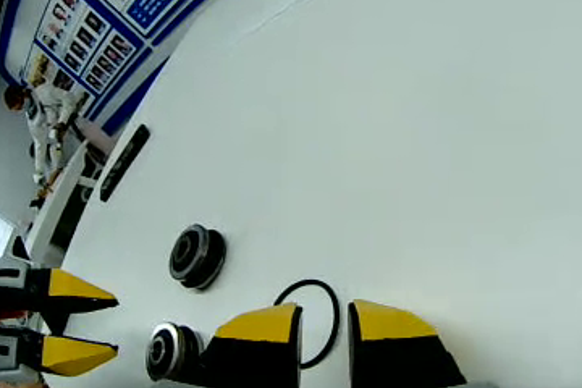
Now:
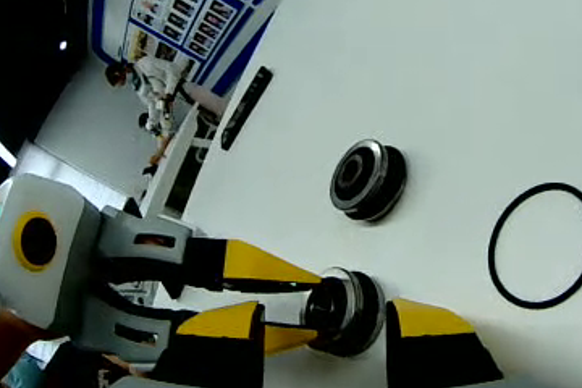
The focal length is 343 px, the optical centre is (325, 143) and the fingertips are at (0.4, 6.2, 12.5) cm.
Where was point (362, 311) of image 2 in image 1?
[184, 358]
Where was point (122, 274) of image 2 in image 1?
out of view
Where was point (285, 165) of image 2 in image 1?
[145, 228]
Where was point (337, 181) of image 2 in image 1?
[173, 256]
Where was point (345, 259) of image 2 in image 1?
[175, 315]
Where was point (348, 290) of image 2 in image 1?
[175, 340]
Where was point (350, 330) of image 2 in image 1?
[174, 373]
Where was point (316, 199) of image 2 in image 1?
[160, 265]
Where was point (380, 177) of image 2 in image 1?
[202, 256]
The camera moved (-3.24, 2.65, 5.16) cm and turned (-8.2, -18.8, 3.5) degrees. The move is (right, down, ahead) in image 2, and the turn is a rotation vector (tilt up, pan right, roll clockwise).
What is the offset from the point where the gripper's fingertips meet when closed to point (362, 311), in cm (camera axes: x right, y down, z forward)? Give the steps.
Match in image 1: (184, 358)
Lens distortion: too large to triangulate
Estimated depth ≈ 13.4 cm
Right of the camera ≈ 1.6 cm
Down from the camera ≈ 7.2 cm
Offset = (right, down, depth) - fingertips = (1.6, 7.2, 13.4) - (0.4, 6.2, 12.5) = (1.2, 1.0, 0.9) cm
If I closed now, would that point be between the fingertips? maybe
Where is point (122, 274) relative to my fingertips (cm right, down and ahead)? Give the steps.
Match in image 1: out of view, so can't triangulate
Estimated depth ≈ 14.9 cm
Right of the camera ≈ -10.8 cm
Down from the camera ≈ 6.9 cm
Offset = (right, down, depth) - fingertips = (-10.8, 6.9, 14.9) - (0.4, 6.2, 12.5) = (-11.2, 0.7, 2.4) cm
If I closed now, would that point be between the fingertips? no
